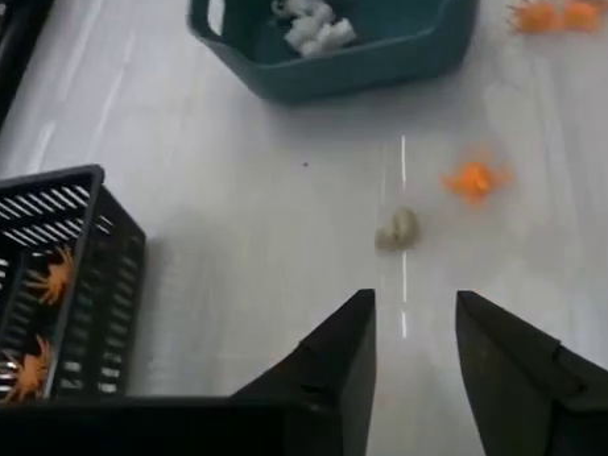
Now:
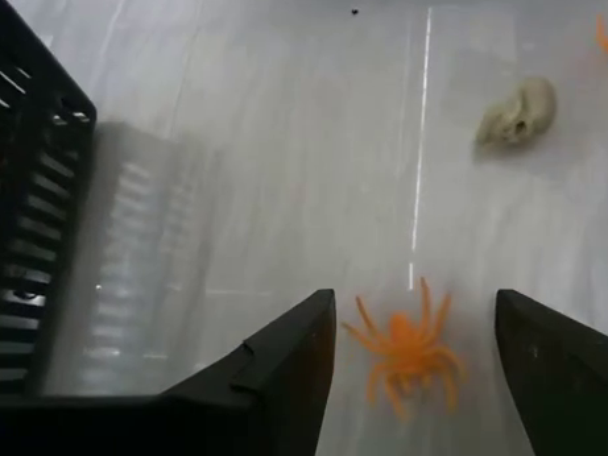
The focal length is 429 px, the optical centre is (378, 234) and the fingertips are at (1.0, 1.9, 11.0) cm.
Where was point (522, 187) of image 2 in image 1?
[403, 272]
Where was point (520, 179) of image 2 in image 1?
[402, 268]
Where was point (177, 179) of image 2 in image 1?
[200, 276]
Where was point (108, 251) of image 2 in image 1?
[156, 326]
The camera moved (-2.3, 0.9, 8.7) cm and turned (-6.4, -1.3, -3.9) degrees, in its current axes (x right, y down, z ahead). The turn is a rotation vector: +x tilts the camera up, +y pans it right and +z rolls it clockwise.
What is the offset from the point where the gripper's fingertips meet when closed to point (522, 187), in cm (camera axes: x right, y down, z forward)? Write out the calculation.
In image 1: (403, 272)
Lens distortion: small
With the camera's turn undone = (403, 272) rotated by (6.4, 1.3, 3.9) degrees = (412, 226)
Parallax in x = 412 - 522 = -110 px
Pixels from centre = 412 - 378 = 34 px
Depth = (focal length · move right - pixels from centre · move ahead) / parallax = (429 · (-2.3) - 34 · 8.7) / (-110) = (-986.7 - 295.8) / (-110) = -1282.5 / (-110) = 11.7 cm
Right of the camera = (x - centre x) · depth / focal length = (522 - 378) · 11.7 / 429 = 3.9 cm
Down from the camera = (y - centre y) · depth / focal length = (187 - 234) · 11.7 / 429 = -1.3 cm
From the fingertips = (right, down, depth) - fingertips = (3.9, -1.3, 11.7) - (1.0, 1.9, 11.0) = (2.9, -3.2, 0.7) cm
If I closed now, would that point be between the fingertips? no
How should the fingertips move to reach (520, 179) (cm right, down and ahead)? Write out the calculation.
In image 1: (402, 268)
Lens distortion: small
With the camera's turn undone = (402, 268) rotated by (6.4, 1.3, 3.9) degrees = (411, 222)
Parallax in x = 411 - 520 = -109 px
Pixels from centre = 411 - 378 = 33 px
Depth = (focal length · move right - pixels from centre · move ahead) / parallax = (429 · (-2.3) - 33 · 8.7) / (-109) = (-986.7 - 287.1) / (-109) = -1273.8 / (-109) = 11.7 cm
Right of the camera = (x - centre x) · depth / focal length = (520 - 378) · 11.7 / 429 = 3.9 cm
Down from the camera = (y - centre y) · depth / focal length = (179 - 234) · 11.7 / 429 = -1.5 cm
From the fingertips = (right, down, depth) - fingertips = (3.9, -1.5, 11.7) - (1.0, 1.9, 11.0) = (2.9, -3.4, 0.7) cm
If I closed now, would that point be between the fingertips? no
